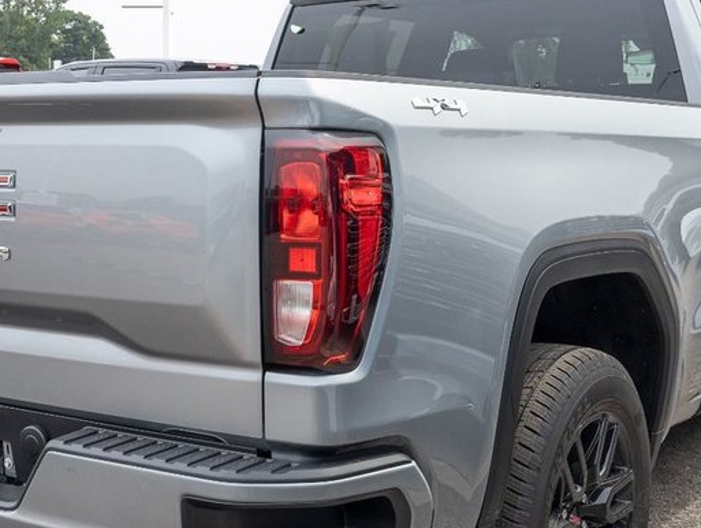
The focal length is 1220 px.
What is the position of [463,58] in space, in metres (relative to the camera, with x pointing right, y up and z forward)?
(0.39, 0.70, 4.21)

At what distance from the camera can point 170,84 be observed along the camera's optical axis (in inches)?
92.3

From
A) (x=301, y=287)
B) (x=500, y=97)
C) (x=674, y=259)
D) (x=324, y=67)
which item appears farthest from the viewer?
(x=324, y=67)

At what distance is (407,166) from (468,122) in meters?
0.25

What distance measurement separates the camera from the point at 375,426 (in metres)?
2.32

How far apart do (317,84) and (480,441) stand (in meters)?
0.84

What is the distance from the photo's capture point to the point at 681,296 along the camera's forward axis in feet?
11.4

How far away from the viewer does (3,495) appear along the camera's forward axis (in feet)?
8.51

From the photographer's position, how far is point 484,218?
256cm

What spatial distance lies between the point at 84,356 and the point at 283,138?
655mm

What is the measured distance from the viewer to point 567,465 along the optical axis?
9.80ft

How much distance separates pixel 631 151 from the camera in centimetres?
321

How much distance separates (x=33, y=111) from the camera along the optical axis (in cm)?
256

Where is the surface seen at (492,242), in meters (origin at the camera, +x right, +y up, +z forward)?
(0.30, 0.04, 2.58)

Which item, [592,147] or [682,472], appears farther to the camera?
[682,472]

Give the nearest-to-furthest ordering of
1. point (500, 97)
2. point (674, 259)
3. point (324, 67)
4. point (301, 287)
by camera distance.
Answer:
point (301, 287), point (500, 97), point (674, 259), point (324, 67)

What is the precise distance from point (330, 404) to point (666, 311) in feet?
4.75

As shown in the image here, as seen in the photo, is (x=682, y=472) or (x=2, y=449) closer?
(x=2, y=449)

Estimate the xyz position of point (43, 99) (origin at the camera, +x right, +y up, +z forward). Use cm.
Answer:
(-64, 34, 252)

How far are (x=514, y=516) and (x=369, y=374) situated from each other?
2.11 feet

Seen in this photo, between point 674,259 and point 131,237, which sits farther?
point 674,259

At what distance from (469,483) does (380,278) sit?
53cm

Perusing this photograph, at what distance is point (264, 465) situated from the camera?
2266 millimetres
